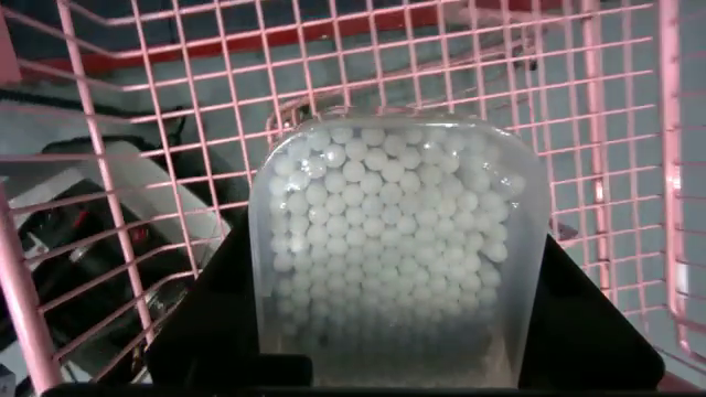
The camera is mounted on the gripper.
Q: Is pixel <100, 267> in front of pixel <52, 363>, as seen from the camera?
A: No.
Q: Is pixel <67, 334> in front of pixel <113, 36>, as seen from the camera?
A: Yes.
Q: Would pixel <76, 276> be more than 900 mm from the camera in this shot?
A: No.
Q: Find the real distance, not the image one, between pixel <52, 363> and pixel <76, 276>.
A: 641 mm.
